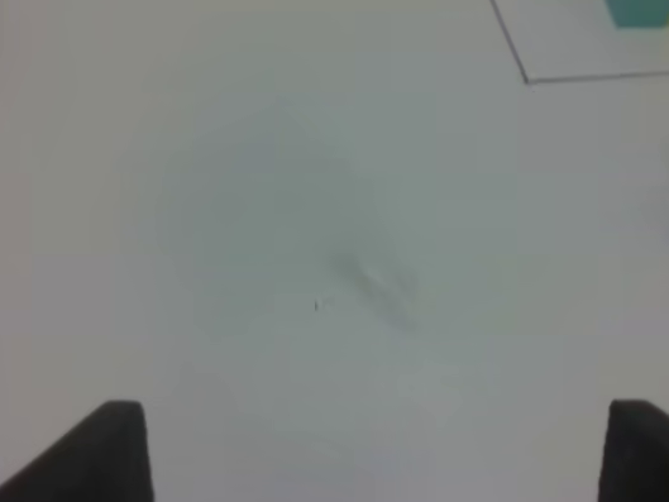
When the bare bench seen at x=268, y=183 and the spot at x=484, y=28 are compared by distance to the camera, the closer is the bare bench seen at x=268, y=183.
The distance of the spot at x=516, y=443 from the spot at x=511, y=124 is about 0.232 m.
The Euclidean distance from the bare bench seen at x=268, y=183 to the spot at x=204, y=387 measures 0.145 m.
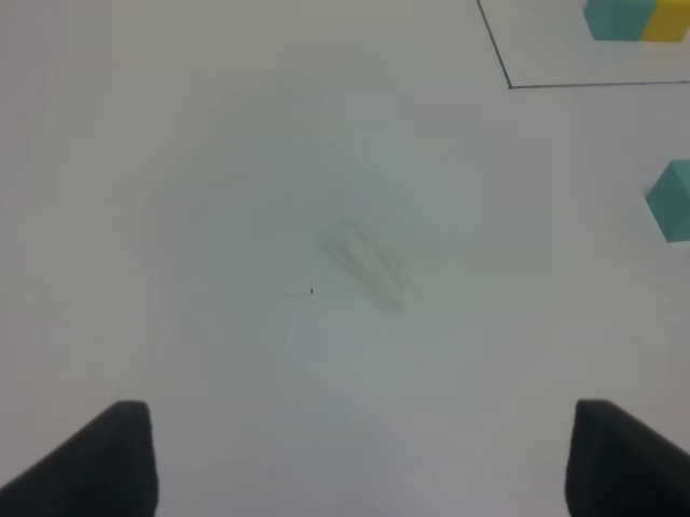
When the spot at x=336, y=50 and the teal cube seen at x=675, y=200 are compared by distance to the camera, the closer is the teal cube seen at x=675, y=200.
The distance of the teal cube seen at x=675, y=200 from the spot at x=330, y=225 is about 0.226 m.
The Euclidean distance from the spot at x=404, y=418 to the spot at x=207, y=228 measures 0.175 m.
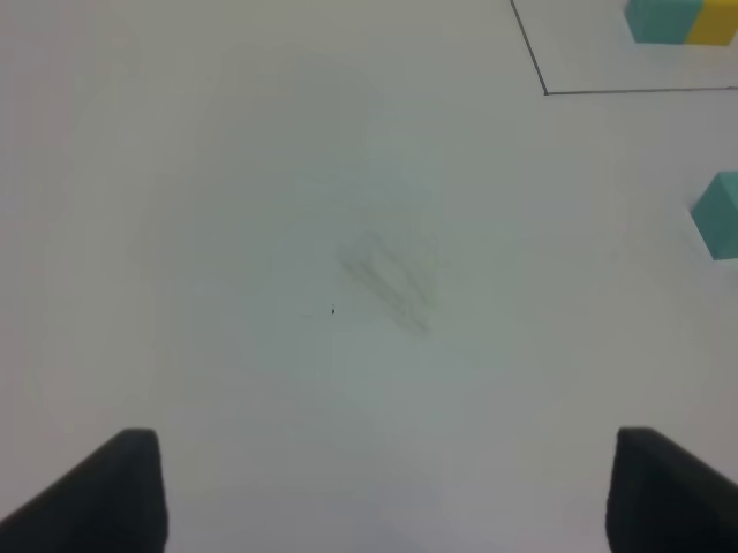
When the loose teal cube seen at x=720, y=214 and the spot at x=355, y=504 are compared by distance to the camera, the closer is the spot at x=355, y=504.
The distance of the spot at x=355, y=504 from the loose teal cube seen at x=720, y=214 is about 0.283 m.
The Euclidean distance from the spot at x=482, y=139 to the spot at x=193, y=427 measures 0.274 m.
